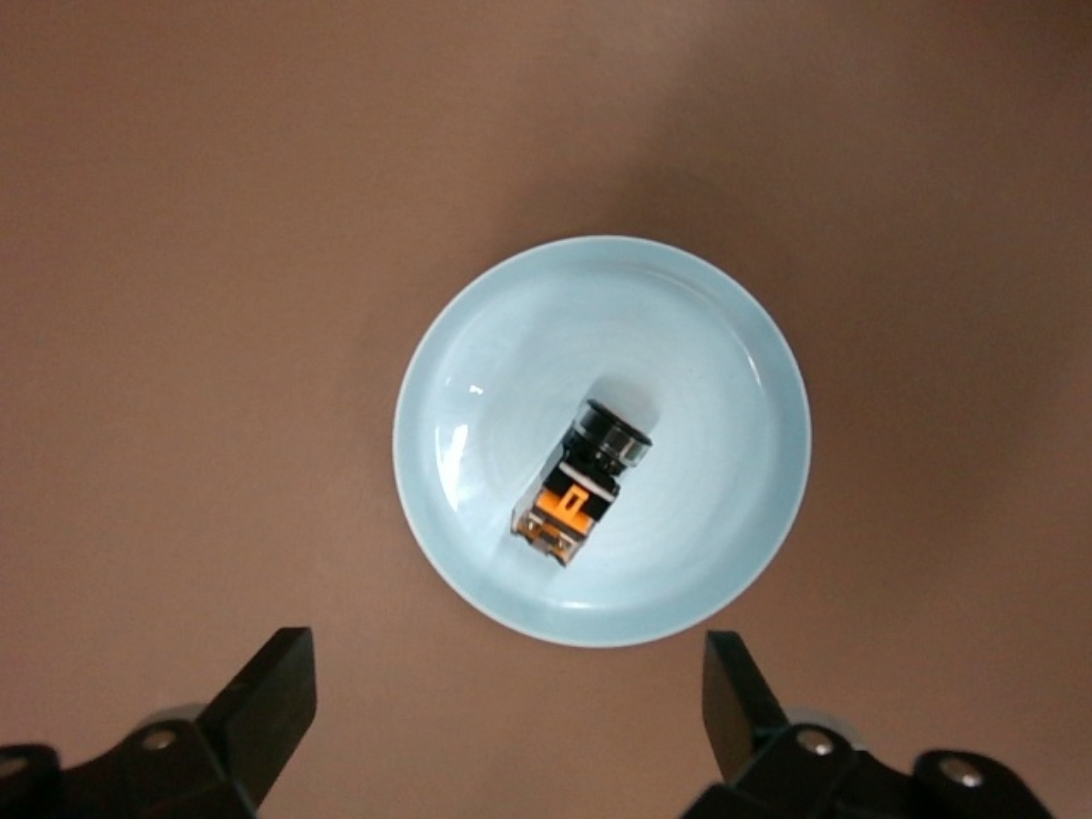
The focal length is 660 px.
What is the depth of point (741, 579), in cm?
30.5
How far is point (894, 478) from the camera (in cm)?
31.6
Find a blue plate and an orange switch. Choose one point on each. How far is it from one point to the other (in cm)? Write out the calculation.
Blue plate: at (717, 325), depth ≈ 29.4 cm
Orange switch: at (582, 482), depth ≈ 27.4 cm
Offset across the image ≈ 9.1 cm
Depth offset = 29.4 - 27.4 = 2.0 cm
Distance = √(offset across the image² + depth offset²) = √(9.1² + 2.0²) = 9.3 cm
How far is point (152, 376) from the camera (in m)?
0.305
